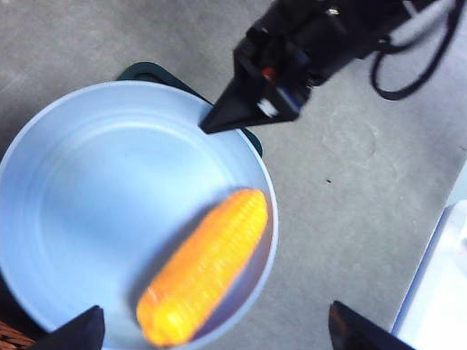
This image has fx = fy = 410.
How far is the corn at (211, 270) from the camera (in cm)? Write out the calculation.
Real size ≈ 5.2 cm
Edge pixels: (178, 247), (231, 285)
Size in pixels = √((231 - 178)² + (285 - 247)²) = 65 px
Distance from the camera = focal length × real size / size in pixels = 410 × 5.2 / 65 = 32.8 cm
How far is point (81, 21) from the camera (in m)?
0.432
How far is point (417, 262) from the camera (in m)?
0.438
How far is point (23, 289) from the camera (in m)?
0.291
